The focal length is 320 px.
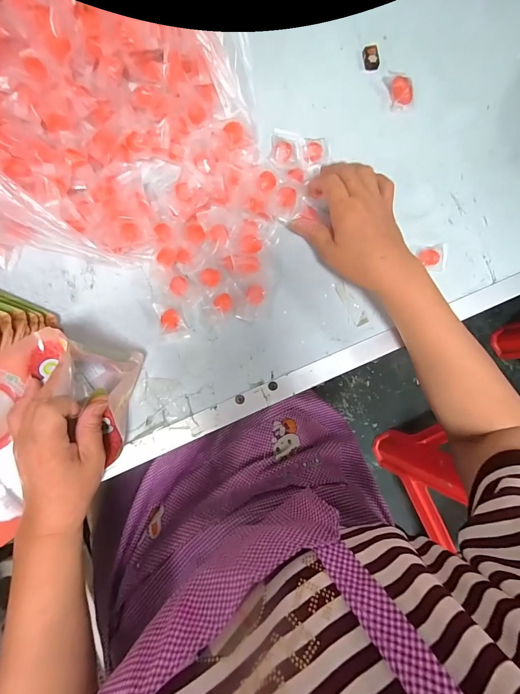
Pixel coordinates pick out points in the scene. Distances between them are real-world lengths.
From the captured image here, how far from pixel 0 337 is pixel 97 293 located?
0.318ft

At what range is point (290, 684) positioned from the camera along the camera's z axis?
0.563 feet

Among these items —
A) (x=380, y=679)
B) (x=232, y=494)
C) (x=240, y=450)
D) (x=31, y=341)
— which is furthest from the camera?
(x=240, y=450)

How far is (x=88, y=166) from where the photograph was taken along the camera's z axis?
331mm

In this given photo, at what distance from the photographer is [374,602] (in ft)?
0.634

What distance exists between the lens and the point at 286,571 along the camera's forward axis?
22.3cm

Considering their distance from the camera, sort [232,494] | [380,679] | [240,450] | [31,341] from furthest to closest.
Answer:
[240,450] > [232,494] > [31,341] > [380,679]

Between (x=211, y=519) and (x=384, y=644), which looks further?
(x=211, y=519)

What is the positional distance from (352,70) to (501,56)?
0.681ft

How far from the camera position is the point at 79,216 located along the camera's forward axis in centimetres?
31.2

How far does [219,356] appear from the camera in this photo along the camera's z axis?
13.96 inches

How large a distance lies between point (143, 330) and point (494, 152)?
0.488 m

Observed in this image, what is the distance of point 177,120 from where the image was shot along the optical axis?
0.357 m

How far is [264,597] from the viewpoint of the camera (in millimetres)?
215

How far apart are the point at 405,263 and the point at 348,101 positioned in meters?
0.244

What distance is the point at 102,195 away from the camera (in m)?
0.322

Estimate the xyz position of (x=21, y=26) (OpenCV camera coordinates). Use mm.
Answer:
(-231, -310, 309)

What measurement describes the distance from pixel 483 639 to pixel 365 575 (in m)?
0.064

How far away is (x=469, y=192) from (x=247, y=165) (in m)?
0.278

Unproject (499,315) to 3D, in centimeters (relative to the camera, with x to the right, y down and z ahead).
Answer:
(85.4, -11.1, 113.5)

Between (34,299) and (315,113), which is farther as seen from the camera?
(315,113)

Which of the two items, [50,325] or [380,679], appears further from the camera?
[50,325]

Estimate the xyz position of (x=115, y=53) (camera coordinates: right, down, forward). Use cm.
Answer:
(-15.1, -30.7, 33.4)
